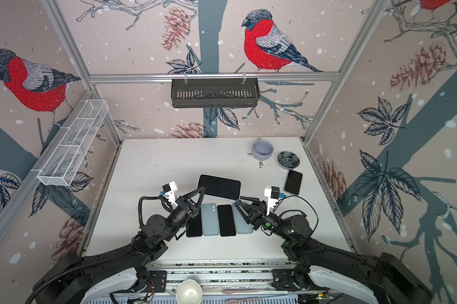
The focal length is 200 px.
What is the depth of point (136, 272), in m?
0.631
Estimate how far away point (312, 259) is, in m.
0.581
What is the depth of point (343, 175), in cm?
95.3
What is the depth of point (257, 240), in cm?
84.7
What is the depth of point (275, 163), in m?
1.124
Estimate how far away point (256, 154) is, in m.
1.085
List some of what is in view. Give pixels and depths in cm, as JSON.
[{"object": "black phone", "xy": [227, 226], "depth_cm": 88.4}, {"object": "black phone right side", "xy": [293, 185], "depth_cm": 101.7}, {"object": "dark grey small bowl", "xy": [287, 160], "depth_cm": 111.7}, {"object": "lavender cup", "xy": [262, 150], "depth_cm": 114.6}, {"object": "white ladle", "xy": [188, 292], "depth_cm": 71.4}, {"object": "red pen on rail", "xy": [242, 300], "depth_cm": 68.5}]
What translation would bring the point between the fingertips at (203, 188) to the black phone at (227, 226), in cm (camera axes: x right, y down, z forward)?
10.6, 20.4, 19.6
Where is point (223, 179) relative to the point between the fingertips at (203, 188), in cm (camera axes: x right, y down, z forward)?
7.0, -3.0, 1.1
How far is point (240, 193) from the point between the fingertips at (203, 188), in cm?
12.6
